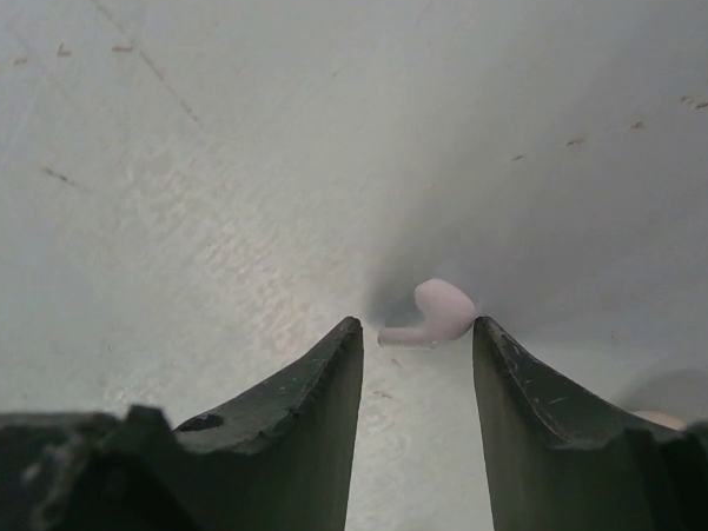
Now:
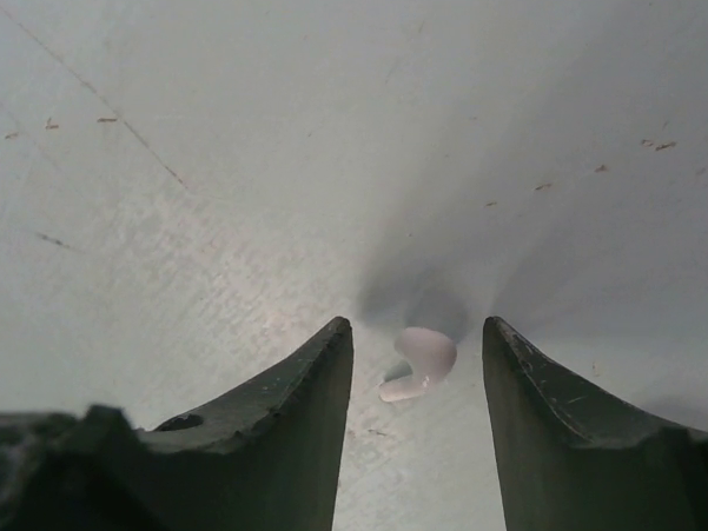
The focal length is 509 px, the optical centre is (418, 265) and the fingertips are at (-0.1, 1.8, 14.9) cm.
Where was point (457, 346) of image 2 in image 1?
[474, 305]
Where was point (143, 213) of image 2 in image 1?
[154, 151]
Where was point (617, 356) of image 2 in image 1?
[637, 327]
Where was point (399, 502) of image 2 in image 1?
[401, 468]
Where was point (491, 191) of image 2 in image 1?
[520, 144]
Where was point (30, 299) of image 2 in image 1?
[30, 238]
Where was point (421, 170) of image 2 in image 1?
[448, 116]
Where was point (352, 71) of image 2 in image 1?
[385, 6]
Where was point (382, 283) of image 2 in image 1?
[398, 236]
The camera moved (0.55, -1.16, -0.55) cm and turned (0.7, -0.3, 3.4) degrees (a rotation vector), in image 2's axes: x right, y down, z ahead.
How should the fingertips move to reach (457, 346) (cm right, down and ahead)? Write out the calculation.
In image 1: (474, 305)
Lens distortion: small
With the camera's turn undone = (474, 305) rotated by (-0.7, 0.3, -3.4) degrees = (479, 308)
Parallax in y = 308 − 346 = -38 px
Pixels from centre = 308 − 265 = 43 px
Depth = (focal length × move down − pixels from centre × move ahead) / parallax = (509 × (-1.16) − 43 × (-0.55)) / (-38) = (-590.44 − (-23.65)) / (-38) = -566.79 / (-38) = 14.9 cm
Right of the camera = (x − centre x) × depth / focal length = (457 − 418) × 14.9 / 509 = 1.1 cm
Down from the camera = (y − centre y) × depth / focal length = (346 − 265) × 14.9 / 509 = 2.4 cm
From the fingertips = (right, down, depth) − fingertips = (1.1, 2.4, 14.9) − (-0.1, 1.8, 14.9) = (1.2, 0.6, 0.0) cm
Between the fingers? yes
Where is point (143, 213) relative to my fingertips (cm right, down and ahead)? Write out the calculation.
In image 1: (154, 151)
Lens distortion: small
With the camera's turn undone = (154, 151) rotated by (-0.7, 0.3, -3.4) degrees = (152, 173)
Parallax in y = 173 − 213 = -40 px
Pixels from centre = 173 − 265 = -92 px
Depth = (focal length × move down − pixels from centre × move ahead) / parallax = (509 × (-1.16) − (-92) × (-0.55)) / (-40) = (-590.44 − 50.6) / (-40) = -641.04 / (-40) = 16.0 cm
Right of the camera = (x − centre x) × depth / focal length = (143 − 418) × 16.0 / 509 = -8.6 cm
Down from the camera = (y − centre y) × depth / focal length = (213 − 265) × 16.0 / 509 = -1.6 cm
From the fingertips = (right, down, depth) − fingertips = (-8.6, -1.6, 16.0) − (-0.1, 1.8, 14.9) = (-8.5, -3.4, 1.1) cm
Between the fingers? no
